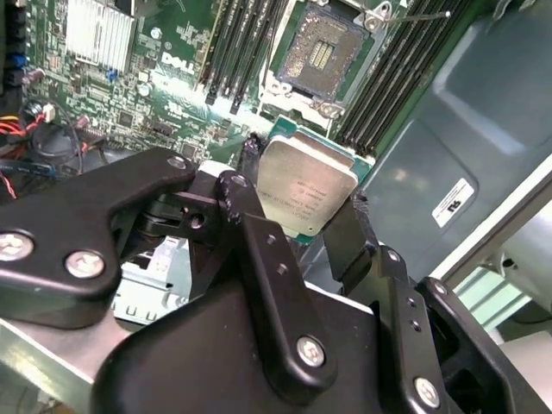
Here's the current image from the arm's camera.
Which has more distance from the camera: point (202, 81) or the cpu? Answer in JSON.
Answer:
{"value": "point (202, 81)"}
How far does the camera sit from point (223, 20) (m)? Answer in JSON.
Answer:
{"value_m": 0.248}
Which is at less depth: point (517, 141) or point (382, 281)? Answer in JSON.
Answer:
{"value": "point (382, 281)"}
